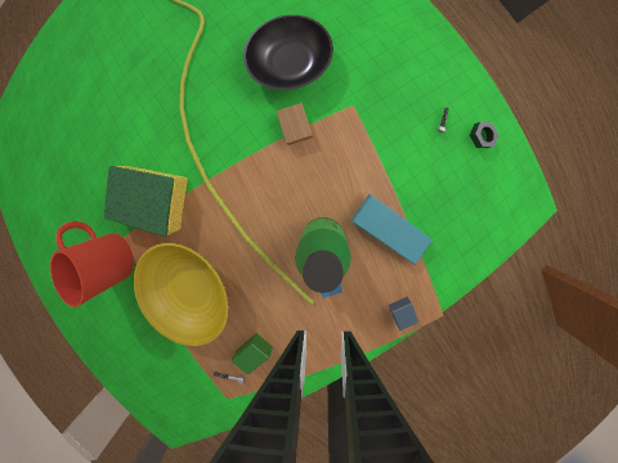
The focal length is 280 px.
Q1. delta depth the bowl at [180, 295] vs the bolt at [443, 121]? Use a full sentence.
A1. The additional distance from the camera to the bowl at [180, 295], beyond the bolt at [443, 121], is 6.4 centimeters.

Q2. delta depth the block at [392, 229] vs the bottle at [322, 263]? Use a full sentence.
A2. The additional distance from the camera to the block at [392, 229], beyond the bottle at [322, 263], is 10.6 centimeters.

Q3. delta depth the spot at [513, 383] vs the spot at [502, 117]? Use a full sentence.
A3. The additional distance from the camera to the spot at [513, 383], beyond the spot at [502, 117], is 104.5 centimeters.

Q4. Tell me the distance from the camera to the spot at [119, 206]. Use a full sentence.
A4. The spot at [119, 206] appears at a camera distance of 29.7 centimeters.

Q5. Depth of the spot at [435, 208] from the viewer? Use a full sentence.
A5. The spot at [435, 208] appears at a camera distance of 31.7 centimeters.

